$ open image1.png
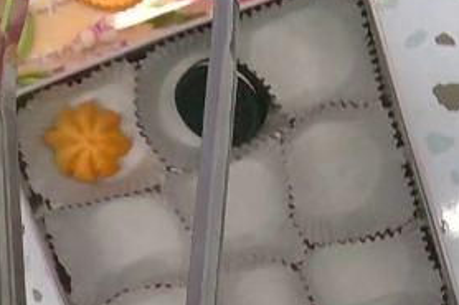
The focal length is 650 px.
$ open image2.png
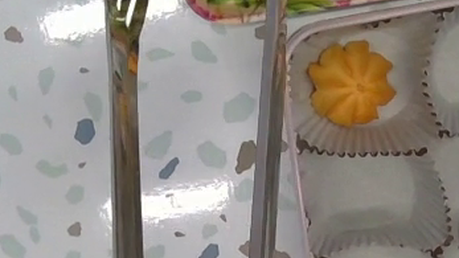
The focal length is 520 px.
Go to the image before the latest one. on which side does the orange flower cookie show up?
left
